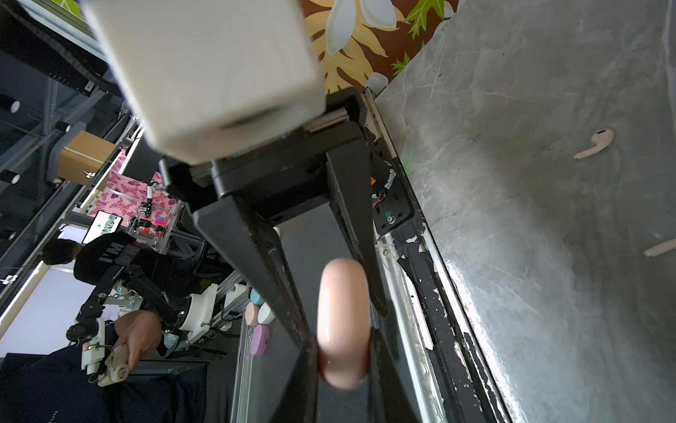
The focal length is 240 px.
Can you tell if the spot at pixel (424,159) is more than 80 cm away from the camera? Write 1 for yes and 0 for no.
0
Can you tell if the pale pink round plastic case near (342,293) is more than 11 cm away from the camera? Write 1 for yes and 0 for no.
0
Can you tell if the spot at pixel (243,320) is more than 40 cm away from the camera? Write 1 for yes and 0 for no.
1
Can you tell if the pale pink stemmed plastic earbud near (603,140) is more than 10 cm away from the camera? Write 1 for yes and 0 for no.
1
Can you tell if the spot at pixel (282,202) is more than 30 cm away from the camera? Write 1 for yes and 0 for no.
0
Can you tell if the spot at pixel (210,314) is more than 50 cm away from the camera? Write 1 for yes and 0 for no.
1
